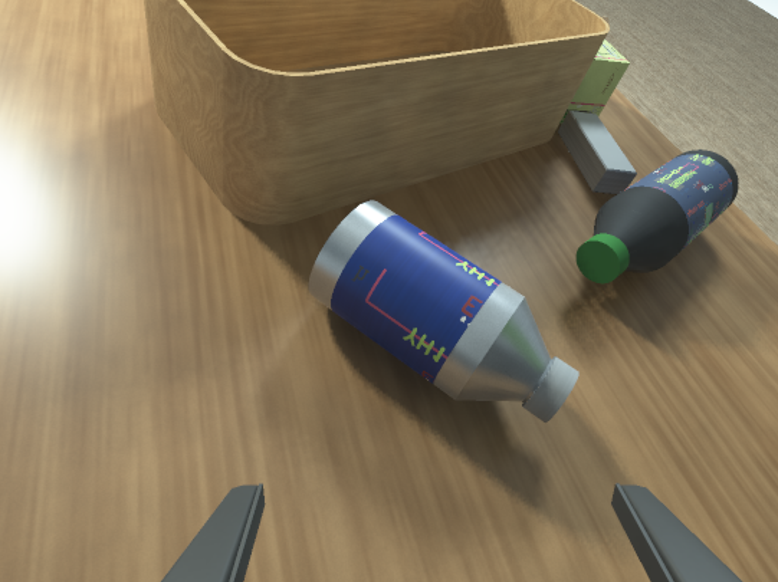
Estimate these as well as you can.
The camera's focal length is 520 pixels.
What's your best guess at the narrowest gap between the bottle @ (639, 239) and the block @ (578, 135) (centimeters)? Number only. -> 1.0
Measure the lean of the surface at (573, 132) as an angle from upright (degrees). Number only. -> 1
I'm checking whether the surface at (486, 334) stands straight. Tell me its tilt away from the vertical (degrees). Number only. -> 57
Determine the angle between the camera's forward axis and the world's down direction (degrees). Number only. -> 42
